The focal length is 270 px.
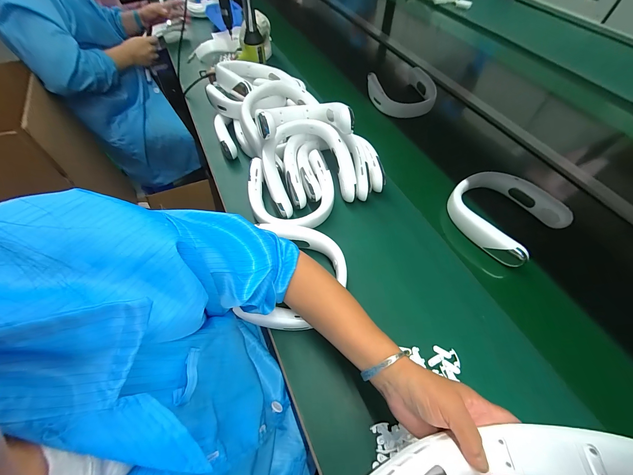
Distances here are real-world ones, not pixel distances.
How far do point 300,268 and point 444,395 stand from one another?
0.218 meters

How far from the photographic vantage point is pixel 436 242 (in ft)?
1.884

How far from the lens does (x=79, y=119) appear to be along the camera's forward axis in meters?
0.923

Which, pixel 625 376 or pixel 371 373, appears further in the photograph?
pixel 625 376

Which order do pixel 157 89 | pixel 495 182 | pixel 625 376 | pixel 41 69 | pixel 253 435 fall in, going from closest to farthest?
1. pixel 253 435
2. pixel 625 376
3. pixel 495 182
4. pixel 41 69
5. pixel 157 89

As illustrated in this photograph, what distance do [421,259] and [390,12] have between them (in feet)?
6.851

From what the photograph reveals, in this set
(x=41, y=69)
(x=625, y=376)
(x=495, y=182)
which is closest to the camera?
(x=625, y=376)

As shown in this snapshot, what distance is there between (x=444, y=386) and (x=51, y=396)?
1.012 ft

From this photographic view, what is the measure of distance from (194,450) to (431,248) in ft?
1.733

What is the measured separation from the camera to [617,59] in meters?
1.063

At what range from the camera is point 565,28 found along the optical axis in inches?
48.02

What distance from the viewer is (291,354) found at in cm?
44.4

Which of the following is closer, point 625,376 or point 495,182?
point 625,376

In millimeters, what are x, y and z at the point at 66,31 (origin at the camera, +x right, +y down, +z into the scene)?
(-692, -570, 743)

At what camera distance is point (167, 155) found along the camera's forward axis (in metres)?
1.132

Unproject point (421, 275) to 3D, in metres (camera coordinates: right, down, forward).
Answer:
(0.234, 0.085, 0.595)

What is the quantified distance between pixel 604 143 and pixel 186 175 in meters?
2.567

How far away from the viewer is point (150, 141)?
1.075m

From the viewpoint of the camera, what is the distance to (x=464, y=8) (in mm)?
1334

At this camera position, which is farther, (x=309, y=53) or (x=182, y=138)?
(x=309, y=53)

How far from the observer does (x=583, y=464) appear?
220mm

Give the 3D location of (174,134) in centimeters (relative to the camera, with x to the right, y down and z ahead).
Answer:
(-56.1, -40.8, 106.2)

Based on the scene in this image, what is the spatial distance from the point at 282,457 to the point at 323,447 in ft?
0.295
